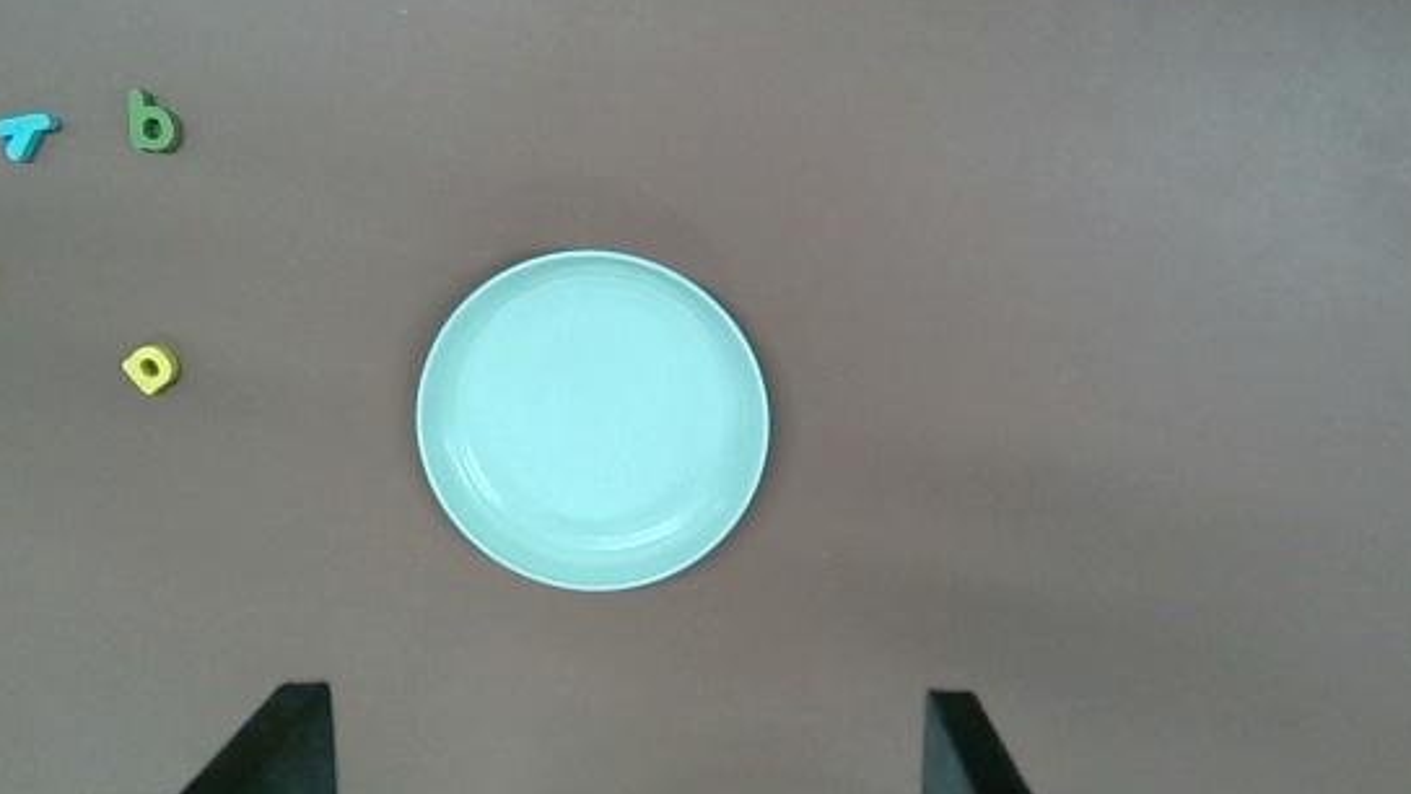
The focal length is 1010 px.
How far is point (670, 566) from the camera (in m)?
0.584
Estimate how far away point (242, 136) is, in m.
0.559
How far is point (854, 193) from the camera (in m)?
0.562
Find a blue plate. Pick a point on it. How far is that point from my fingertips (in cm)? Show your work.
Where the fingertips would meet: at (638, 712), depth ≈ 16.4 cm
Blue plate: at (590, 406), depth ≈ 58.3 cm
Ahead = object depth - fingertip depth = 58.3 - 16.4 = 41.9 cm
Right of the fingertips ≈ -5.5 cm
Down from the fingertips ≈ -2.5 cm
Straight-line distance = sqrt(ahead^2 + right^2 + down^2) = sqrt(41.9^2 + (-5.5)^2 + (-2.5)^2) = 42.3 cm
